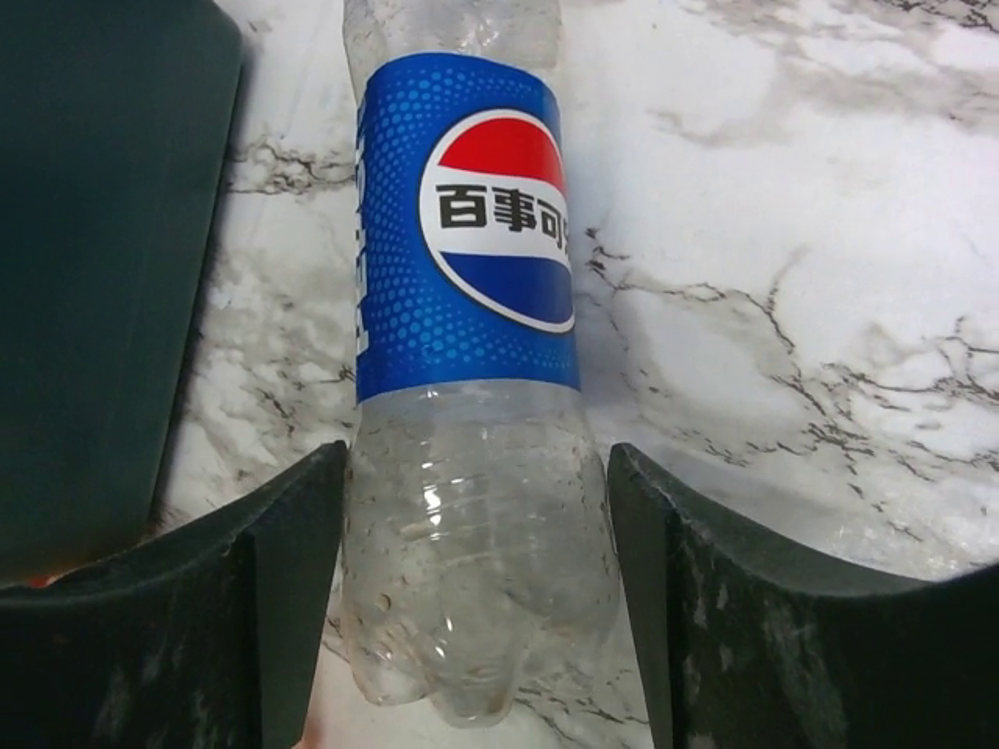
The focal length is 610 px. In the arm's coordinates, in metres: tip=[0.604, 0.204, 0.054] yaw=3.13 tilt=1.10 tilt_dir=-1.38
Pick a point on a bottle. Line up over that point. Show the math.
Bottle: pixel (479, 565)
Spot straight below the gripper: (480, 459)
Error right in the image ~ 0.012 m
Error up in the image ~ -0.022 m
Image right, in the arm's axes = (cos(yaw), sin(yaw)) = (cos(3.13), sin(3.13)) = (-1.000, 0.012)
Image up, in the arm's axes = (-sin(yaw), cos(yaw)) = (-0.012, -1.000)
Move = error right * image right + error up * image up = 0.012 * (-1.000, 0.012) + (-0.022) * (-0.012, -1.000) = (-0.012, 0.022) m
Target = tip + move = (0.604, 0.204) + (-0.012, 0.022) = (0.592, 0.226) m
Distance to move = sqrt((-0.012)**2 + 0.022**2) = 0.025 m
Lined up already (within 0.02 m)? 0.025 >= 0.02, so no
